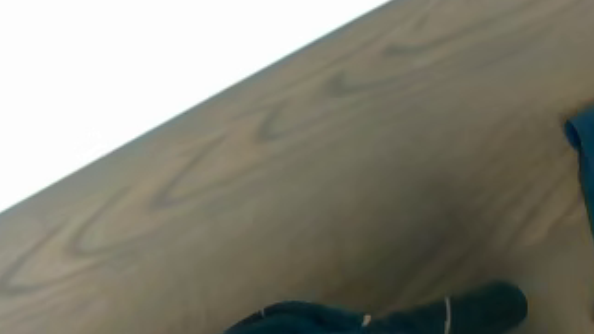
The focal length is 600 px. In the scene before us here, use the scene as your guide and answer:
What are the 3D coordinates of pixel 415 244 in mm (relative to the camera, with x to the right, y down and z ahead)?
(110, 71, 537)

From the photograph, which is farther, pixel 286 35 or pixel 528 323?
pixel 286 35

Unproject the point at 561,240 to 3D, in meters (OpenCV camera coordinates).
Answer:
(0.227, 0.063, 0.483)

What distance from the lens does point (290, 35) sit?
692 mm

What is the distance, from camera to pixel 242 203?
2.093 feet

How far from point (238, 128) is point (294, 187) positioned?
0.11 metres

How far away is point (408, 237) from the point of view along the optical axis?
1.782ft

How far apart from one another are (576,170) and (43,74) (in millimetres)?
519

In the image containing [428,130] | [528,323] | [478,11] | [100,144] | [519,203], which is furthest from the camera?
[100,144]

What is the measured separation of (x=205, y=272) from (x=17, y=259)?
9.61 inches

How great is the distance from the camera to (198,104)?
73.5cm

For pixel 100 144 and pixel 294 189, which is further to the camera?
pixel 100 144

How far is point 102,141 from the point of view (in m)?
0.72

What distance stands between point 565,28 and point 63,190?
594mm

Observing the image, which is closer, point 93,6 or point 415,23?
point 93,6

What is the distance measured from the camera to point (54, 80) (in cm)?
64.1

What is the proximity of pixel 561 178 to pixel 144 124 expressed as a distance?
46.4 centimetres

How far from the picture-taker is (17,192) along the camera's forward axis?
745mm

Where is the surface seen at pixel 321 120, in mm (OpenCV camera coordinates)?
(29, -49, 653)

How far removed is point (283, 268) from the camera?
1.902 feet

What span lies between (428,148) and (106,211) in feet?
1.20

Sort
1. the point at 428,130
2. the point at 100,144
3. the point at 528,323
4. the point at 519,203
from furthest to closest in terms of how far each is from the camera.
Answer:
the point at 100,144, the point at 428,130, the point at 519,203, the point at 528,323

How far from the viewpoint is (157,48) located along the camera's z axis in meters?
0.65
